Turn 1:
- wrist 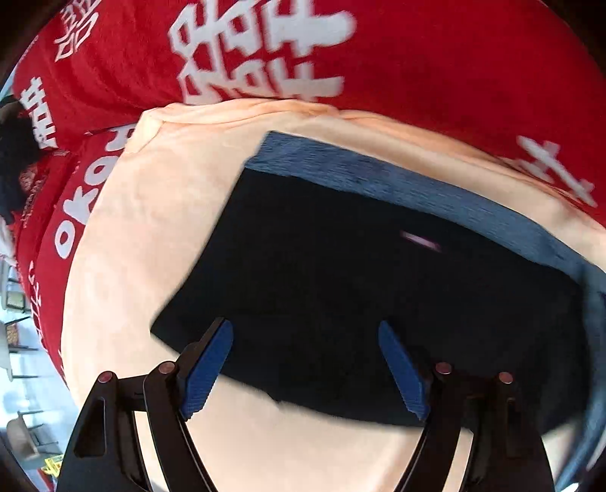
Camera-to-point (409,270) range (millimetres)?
It's 179 mm away.
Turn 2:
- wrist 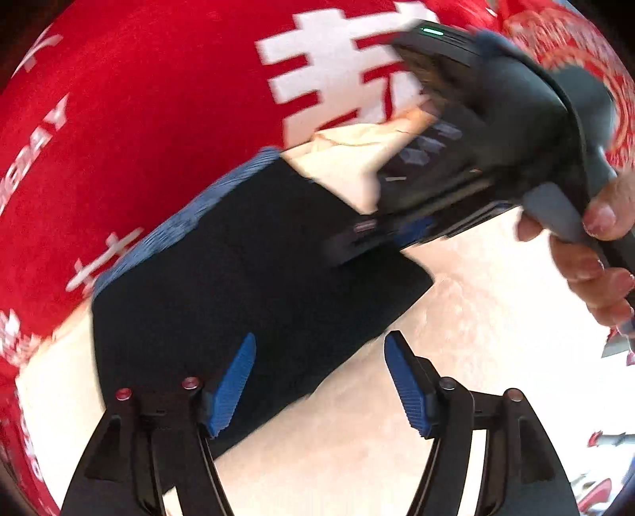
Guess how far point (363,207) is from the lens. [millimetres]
I'd estimate 237 mm.
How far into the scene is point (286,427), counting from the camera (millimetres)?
It's roughly 166 mm from the lens.
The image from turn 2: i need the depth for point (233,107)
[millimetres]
Roughly 201 mm from the viewpoint.
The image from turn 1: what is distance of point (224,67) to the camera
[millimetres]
The depth is 170 mm.
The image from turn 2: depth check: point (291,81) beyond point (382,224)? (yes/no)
Yes
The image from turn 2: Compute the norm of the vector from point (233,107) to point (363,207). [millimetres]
172 mm or so.
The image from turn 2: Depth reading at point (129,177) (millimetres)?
Looks like 183 mm.
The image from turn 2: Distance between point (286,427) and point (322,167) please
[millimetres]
Straight line: 260 mm.
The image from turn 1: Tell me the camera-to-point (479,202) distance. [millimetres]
The depth is 181 mm.
